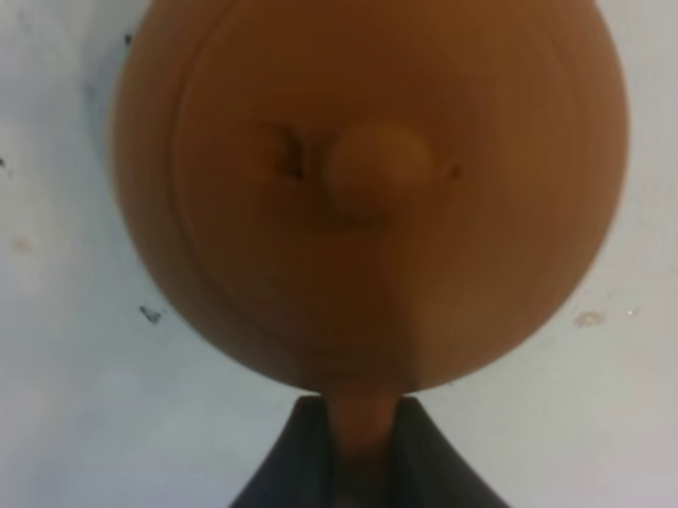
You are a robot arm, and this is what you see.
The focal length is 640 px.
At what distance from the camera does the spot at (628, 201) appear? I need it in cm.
20.3
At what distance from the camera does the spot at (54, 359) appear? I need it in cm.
23.4
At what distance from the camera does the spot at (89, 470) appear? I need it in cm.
24.7
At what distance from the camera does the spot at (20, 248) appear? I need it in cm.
22.1
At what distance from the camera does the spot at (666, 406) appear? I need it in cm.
22.1
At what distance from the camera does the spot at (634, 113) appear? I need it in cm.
19.6
